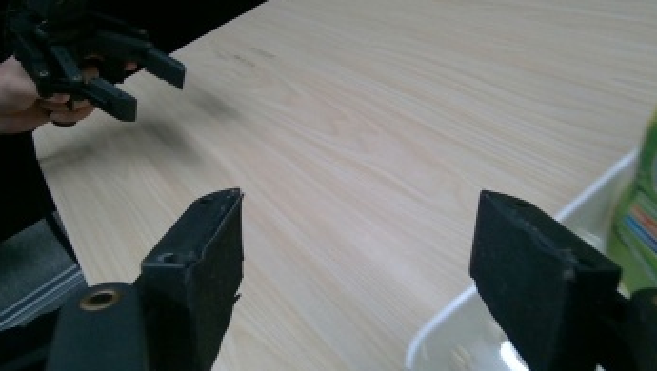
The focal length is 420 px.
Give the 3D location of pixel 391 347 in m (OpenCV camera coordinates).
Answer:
(0.035, 0.091, 0.232)

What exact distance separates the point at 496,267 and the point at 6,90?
16.75 inches

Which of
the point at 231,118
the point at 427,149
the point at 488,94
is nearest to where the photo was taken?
the point at 427,149

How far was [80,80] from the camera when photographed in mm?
317

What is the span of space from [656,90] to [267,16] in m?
0.47

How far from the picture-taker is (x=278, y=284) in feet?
0.91

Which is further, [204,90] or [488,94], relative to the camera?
[204,90]

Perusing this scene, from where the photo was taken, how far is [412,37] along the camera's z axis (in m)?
0.47

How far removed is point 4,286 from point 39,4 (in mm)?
1292

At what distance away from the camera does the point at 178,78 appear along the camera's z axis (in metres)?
0.38

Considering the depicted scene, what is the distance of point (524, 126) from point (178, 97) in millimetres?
377

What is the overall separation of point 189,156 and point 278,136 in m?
0.09

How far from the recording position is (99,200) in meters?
0.38

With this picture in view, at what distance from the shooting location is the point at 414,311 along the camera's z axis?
244 millimetres

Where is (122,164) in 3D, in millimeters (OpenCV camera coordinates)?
(-210, -21, 417)

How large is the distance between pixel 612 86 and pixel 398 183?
194mm

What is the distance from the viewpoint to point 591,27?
403 mm

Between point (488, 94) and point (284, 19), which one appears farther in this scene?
point (284, 19)

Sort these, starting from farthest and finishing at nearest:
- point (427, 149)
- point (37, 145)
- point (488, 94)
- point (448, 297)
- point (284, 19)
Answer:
point (284, 19)
point (37, 145)
point (488, 94)
point (427, 149)
point (448, 297)

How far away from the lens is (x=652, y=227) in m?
0.20

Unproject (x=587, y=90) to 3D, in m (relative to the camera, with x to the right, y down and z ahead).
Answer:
(0.211, -0.078, 0.341)

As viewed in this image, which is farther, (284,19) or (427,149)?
(284,19)

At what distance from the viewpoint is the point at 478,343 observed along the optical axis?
0.21 metres
